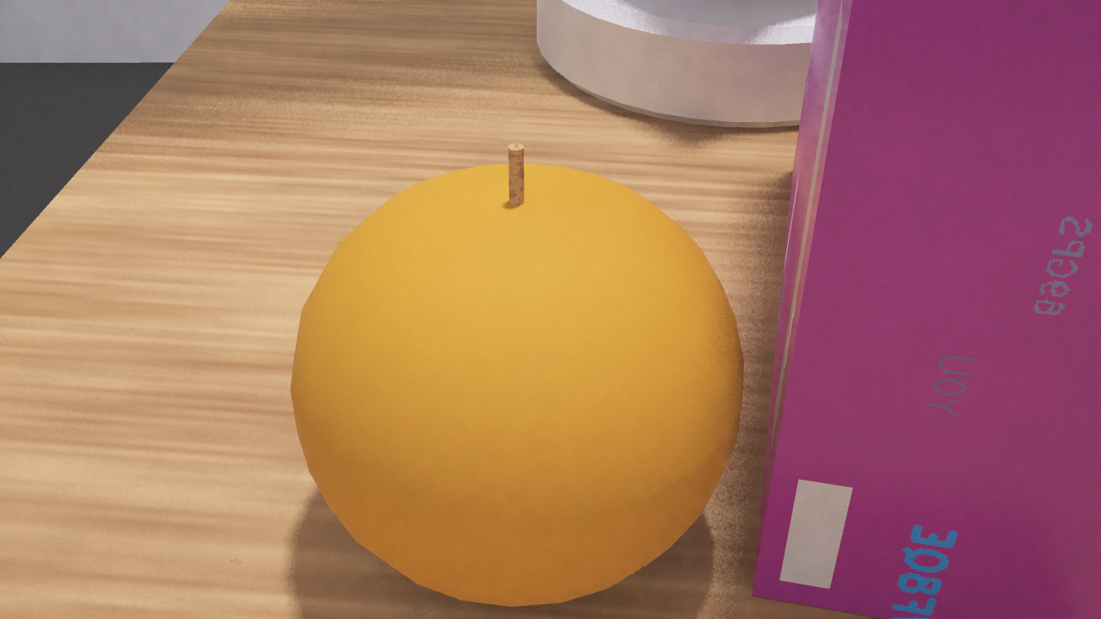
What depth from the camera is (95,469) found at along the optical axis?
24.4 centimetres

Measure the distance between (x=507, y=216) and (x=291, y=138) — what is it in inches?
8.02

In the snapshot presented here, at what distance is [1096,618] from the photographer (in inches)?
7.89

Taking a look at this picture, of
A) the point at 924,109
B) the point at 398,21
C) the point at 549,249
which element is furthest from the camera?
the point at 398,21

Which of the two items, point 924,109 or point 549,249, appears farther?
point 549,249

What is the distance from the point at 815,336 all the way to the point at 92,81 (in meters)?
2.731

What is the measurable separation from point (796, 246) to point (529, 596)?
89 mm

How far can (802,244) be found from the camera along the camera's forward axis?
0.200m

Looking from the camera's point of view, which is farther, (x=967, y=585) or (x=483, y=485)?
(x=967, y=585)

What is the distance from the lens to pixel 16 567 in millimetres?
222

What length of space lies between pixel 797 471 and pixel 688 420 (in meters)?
0.028

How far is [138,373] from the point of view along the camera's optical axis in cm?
27.1

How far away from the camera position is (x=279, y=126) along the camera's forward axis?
37.5 cm

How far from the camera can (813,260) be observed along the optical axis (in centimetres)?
17.1

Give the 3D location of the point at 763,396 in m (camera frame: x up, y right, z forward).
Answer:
(-0.020, 0.050, 0.265)

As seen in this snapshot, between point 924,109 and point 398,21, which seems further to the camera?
point 398,21

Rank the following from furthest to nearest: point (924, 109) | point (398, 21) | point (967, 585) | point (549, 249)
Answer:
point (398, 21) → point (967, 585) → point (549, 249) → point (924, 109)

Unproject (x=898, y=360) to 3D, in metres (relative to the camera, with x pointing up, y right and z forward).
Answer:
(-0.008, 0.055, 0.178)

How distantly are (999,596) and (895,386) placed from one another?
5.1cm

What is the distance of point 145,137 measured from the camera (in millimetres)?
369

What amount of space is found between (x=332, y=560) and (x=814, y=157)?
12.0 centimetres

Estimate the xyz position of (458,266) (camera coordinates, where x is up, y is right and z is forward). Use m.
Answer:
(0.007, -0.014, 0.177)

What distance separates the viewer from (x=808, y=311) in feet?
0.579
